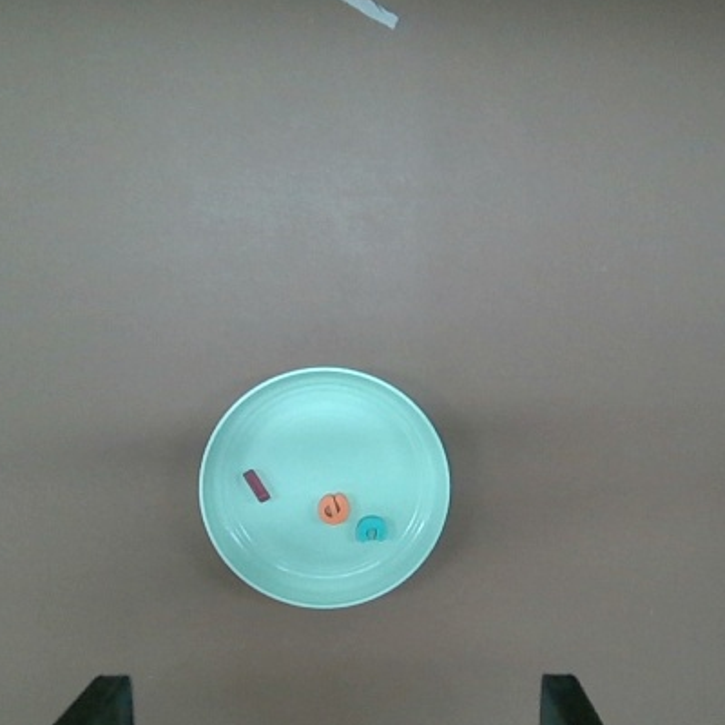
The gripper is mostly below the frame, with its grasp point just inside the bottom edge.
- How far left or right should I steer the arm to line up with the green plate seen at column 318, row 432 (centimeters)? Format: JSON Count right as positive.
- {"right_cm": -4.2}
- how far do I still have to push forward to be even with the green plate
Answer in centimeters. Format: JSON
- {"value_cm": 40.6}
